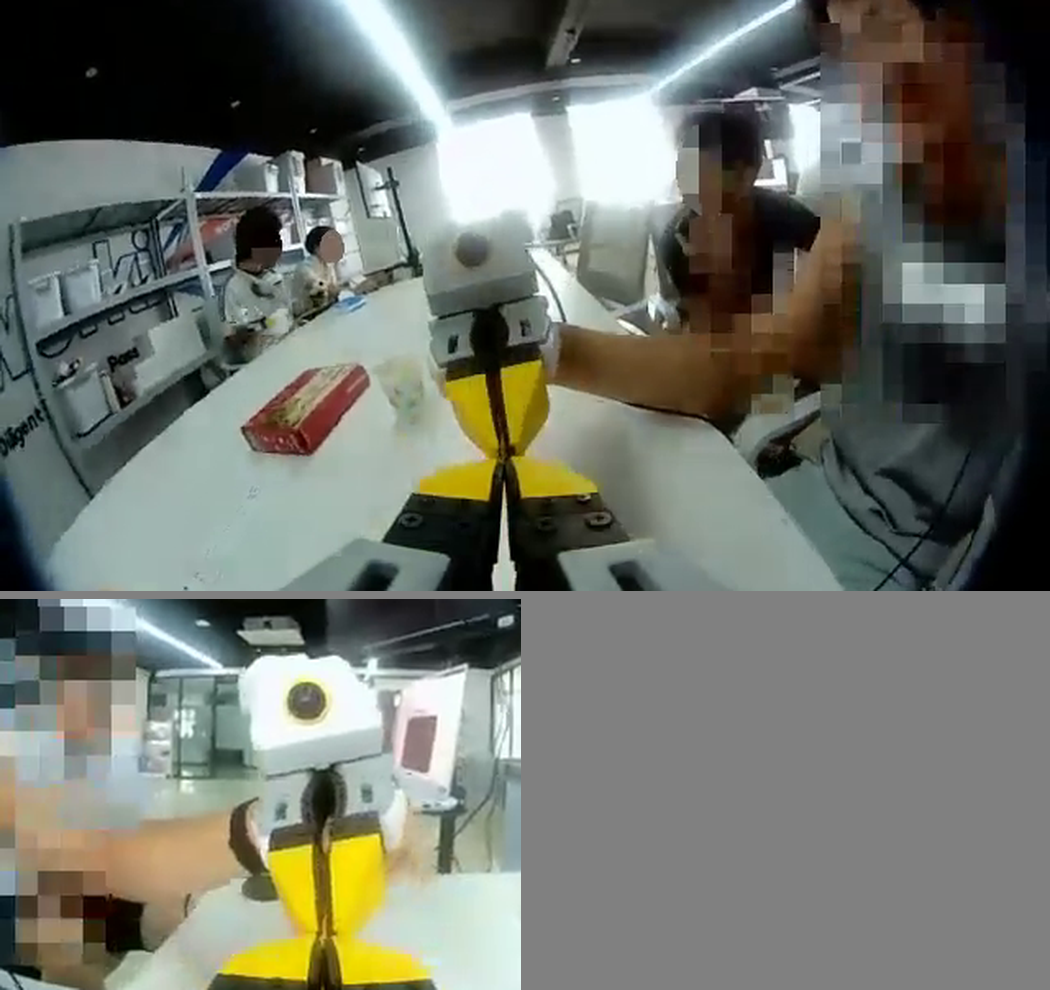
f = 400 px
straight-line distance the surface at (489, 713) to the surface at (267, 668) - 5.288 m
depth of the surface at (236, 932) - 0.481 m
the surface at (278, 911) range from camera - 0.545 m
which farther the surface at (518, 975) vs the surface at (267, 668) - The surface at (518, 975)
